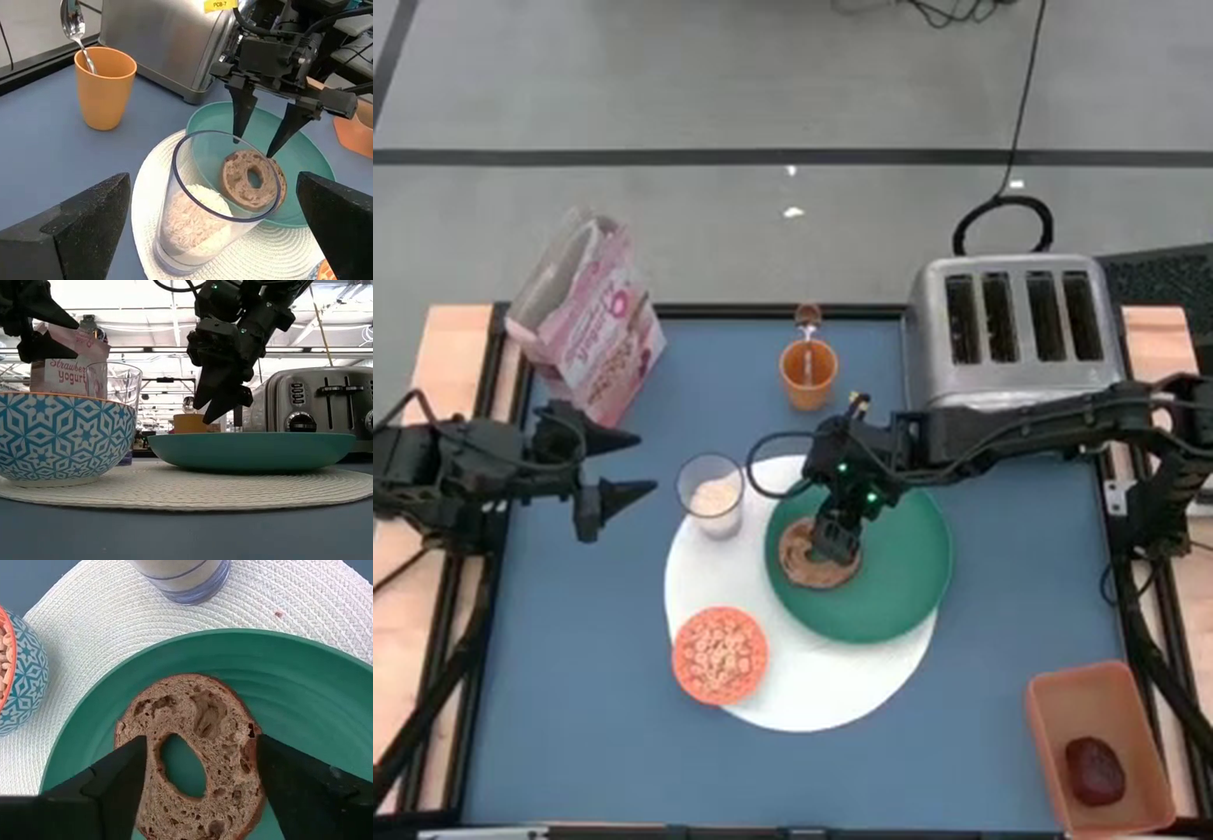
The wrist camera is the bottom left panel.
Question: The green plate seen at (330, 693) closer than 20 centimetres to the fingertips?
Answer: Yes

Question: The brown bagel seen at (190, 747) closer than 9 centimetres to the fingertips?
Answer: Yes

